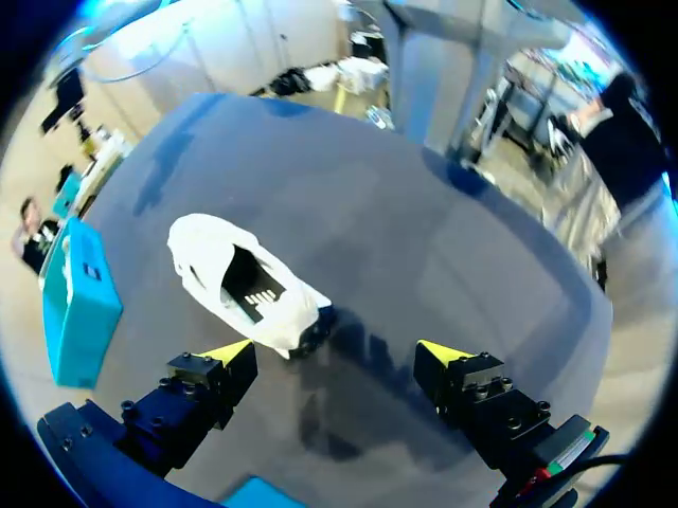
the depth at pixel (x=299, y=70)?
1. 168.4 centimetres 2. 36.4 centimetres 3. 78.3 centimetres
1.
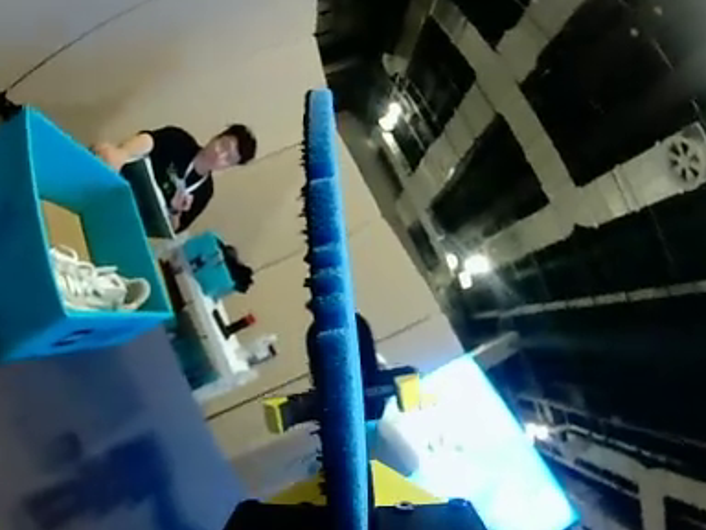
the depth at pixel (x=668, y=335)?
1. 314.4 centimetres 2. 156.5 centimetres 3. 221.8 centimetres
1.
